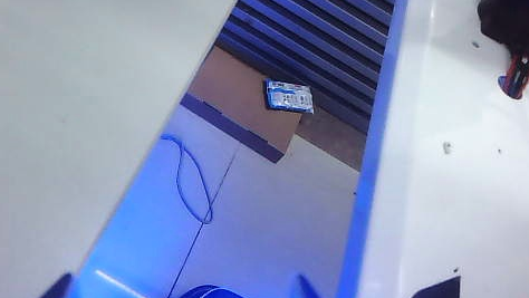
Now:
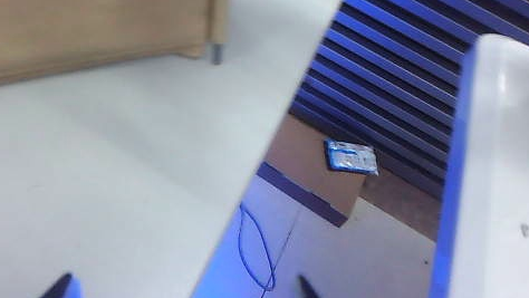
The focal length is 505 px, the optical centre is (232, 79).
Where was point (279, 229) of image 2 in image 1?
[217, 166]
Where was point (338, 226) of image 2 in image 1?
[275, 162]
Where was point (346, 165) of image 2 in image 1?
[284, 104]
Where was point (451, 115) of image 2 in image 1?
[382, 53]
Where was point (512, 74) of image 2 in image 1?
[442, 4]
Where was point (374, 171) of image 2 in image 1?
[310, 109]
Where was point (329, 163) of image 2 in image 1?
[268, 102]
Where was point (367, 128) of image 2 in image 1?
[303, 67]
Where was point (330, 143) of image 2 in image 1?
[269, 83]
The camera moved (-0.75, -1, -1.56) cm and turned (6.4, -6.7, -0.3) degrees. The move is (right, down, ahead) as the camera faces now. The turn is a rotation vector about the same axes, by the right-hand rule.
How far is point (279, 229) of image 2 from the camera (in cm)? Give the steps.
Match in image 1: (217, 166)
Lens distortion: small
Without the rotation = (217, 166) rotated by (-6.4, 6.7, 0.3) degrees = (276, 226)
Shift in x = 276 - 279 = -3 px, too small to triangulate
Depth by eye: about 107.8 cm
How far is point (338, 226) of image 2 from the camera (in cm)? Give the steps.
Match in image 1: (275, 162)
Lens distortion: small
Without the rotation = (275, 162) rotated by (-6.4, 6.7, 0.3) degrees = (337, 224)
Shift in y = 224 - 226 = -2 px, too small to triangulate
Depth by eye: about 111.4 cm
